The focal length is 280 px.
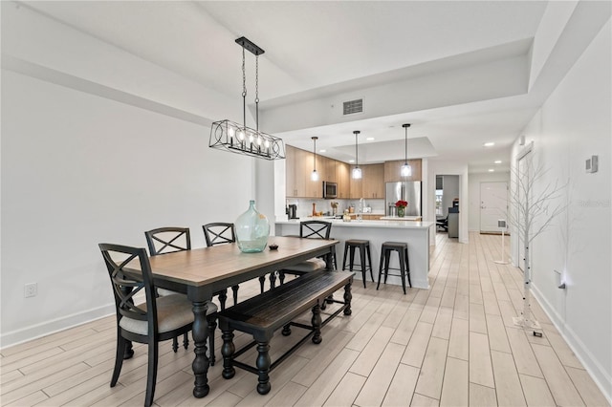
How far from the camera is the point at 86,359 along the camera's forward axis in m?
2.29

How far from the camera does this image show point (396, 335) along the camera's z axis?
103 inches

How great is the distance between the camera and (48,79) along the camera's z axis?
2.66 meters

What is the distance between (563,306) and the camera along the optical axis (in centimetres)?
263

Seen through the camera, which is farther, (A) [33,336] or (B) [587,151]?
(A) [33,336]

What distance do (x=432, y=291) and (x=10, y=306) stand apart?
4589 mm

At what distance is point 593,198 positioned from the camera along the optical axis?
2.07 m

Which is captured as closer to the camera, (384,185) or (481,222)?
(384,185)

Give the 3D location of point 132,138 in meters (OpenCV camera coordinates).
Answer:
(-2.08, -0.78, 3.39)

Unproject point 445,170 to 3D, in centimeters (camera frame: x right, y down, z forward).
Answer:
(397, -94, 807)

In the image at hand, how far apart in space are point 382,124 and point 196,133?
276cm

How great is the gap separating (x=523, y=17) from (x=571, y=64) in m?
0.57

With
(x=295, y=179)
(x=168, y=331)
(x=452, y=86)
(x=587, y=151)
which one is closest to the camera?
(x=168, y=331)

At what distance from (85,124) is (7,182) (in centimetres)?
87

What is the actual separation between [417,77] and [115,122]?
364cm

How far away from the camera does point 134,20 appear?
97.7 inches

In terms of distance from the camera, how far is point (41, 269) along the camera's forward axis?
2.69 m

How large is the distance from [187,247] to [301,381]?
180cm

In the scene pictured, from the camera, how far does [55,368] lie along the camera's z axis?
7.13 feet

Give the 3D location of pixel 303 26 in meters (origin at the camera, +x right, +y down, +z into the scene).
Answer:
(-0.02, -1.58, 2.51)

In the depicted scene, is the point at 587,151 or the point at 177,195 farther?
the point at 177,195

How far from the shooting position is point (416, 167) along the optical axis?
7531mm

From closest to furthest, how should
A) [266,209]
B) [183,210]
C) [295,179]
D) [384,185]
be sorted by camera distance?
[183,210] → [266,209] → [295,179] → [384,185]
